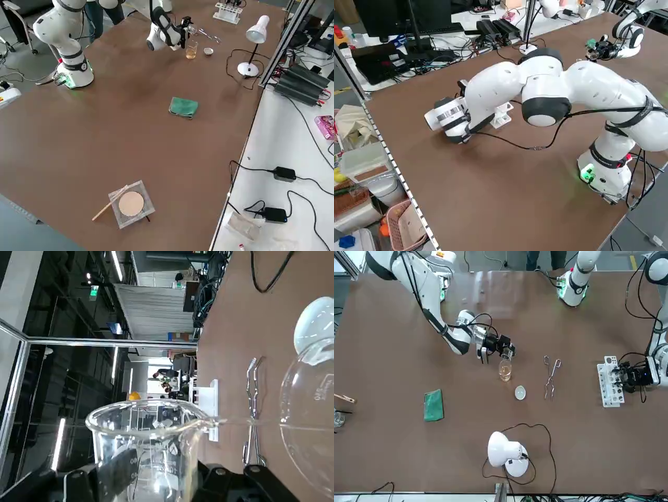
The distance from the camera to the surface at (15,397) is 125.3 cm.
The estimated depth of the surface at (170,454) from the camera is 9.6 cm.
Seen from the camera, the surface at (181,467) lies at a depth of 9.8 cm.
The surface at (201,308) has a depth from the camera of 97.6 cm.
